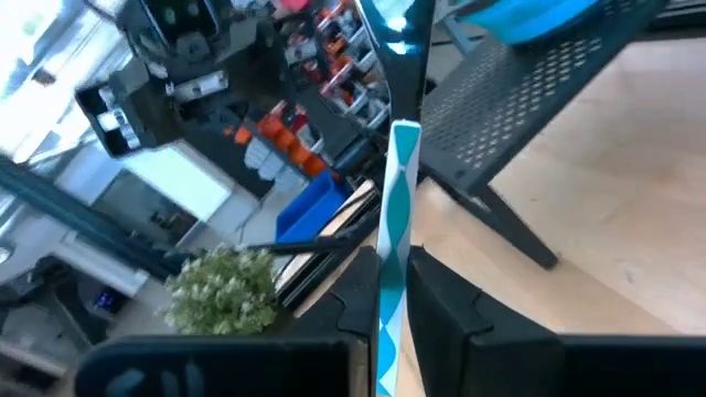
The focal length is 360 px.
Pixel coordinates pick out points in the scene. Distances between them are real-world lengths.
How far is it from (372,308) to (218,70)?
10.25 inches

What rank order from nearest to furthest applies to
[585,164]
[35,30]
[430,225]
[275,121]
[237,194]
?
[585,164] < [430,225] < [275,121] < [35,30] < [237,194]

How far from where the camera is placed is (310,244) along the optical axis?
2.039 ft

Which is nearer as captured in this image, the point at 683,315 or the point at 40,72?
the point at 683,315

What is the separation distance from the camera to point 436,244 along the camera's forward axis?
488 millimetres

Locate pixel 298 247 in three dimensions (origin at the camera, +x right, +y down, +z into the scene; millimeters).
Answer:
(-97, 83, 614)

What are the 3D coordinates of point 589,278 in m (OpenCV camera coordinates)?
(0.205, 0.069, 0.306)

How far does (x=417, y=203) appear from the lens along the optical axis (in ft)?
1.932

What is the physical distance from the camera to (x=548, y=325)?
306mm

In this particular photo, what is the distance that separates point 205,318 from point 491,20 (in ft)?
1.557

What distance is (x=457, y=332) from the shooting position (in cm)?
6.1

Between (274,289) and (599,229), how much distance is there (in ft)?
1.338

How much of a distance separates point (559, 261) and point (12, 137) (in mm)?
5174

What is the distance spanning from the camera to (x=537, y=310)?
1.059 ft

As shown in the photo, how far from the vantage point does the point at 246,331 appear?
1.517 feet

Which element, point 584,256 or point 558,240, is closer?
point 584,256

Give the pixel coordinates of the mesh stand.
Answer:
[519,99]

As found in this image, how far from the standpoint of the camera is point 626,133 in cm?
37.4
